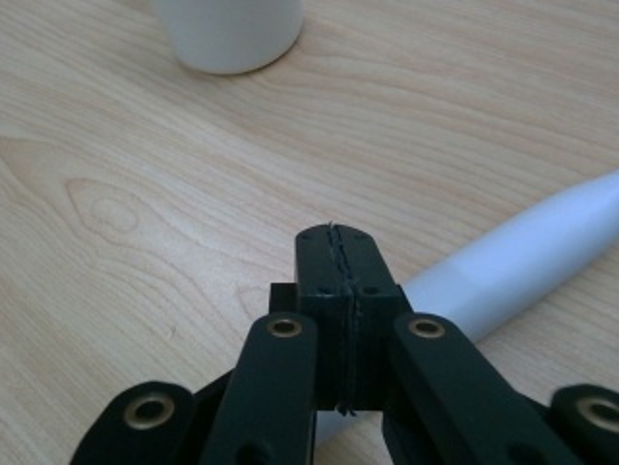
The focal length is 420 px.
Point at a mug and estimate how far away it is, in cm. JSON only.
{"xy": [231, 33], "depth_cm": 18.6}
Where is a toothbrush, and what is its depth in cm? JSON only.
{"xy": [554, 241], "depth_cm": 12.6}
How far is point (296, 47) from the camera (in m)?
0.212
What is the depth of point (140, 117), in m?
0.200
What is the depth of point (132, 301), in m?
0.152
